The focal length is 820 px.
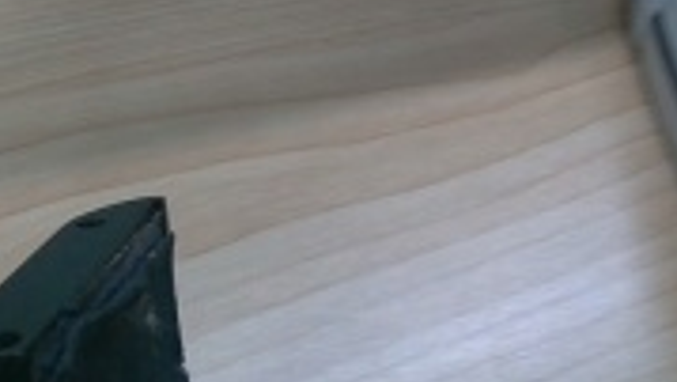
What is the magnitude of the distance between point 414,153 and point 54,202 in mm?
69

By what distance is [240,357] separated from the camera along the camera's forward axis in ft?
0.455

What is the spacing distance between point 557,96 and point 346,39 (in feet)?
0.159

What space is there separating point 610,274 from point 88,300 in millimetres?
108

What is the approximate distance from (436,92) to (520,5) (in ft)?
0.122

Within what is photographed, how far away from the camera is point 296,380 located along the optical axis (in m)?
0.137

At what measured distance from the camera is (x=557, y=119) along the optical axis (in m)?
0.178

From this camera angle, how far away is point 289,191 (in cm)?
15.9

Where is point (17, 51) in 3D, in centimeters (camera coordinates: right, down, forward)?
(-6.3, -2.7, 17.1)

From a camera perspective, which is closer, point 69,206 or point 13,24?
point 69,206

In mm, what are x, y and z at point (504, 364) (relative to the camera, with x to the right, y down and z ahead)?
(30, 31, 143)

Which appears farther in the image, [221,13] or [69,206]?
[221,13]

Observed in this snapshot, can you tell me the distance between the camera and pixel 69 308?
7.9 centimetres

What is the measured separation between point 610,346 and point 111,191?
97mm

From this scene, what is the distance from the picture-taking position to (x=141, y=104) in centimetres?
16.7

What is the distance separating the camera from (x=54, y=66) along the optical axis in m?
0.170

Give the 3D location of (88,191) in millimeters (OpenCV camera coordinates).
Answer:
(-45, 0, 154)

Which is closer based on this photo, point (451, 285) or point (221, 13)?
point (451, 285)

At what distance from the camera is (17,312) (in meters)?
0.078

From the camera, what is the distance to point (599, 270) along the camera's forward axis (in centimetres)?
15.7
